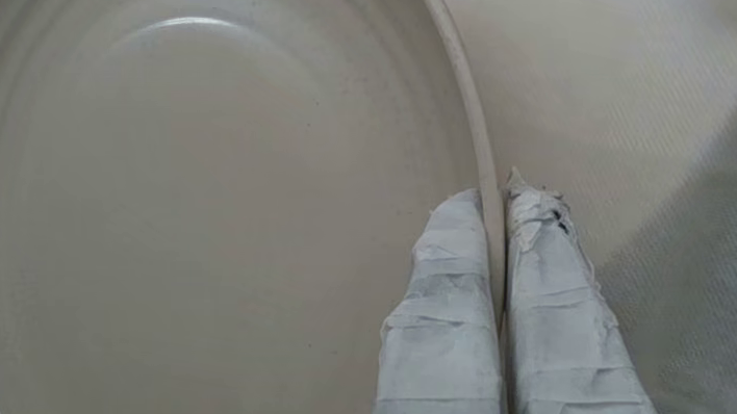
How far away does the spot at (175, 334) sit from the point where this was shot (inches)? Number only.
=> 7.5
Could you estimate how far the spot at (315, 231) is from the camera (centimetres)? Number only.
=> 17.3
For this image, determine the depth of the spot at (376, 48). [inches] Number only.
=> 6.4
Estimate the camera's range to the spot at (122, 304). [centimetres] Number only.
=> 19.8
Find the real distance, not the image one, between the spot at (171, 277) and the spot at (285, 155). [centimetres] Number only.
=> 4.8
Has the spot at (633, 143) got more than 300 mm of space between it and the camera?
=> Nope.
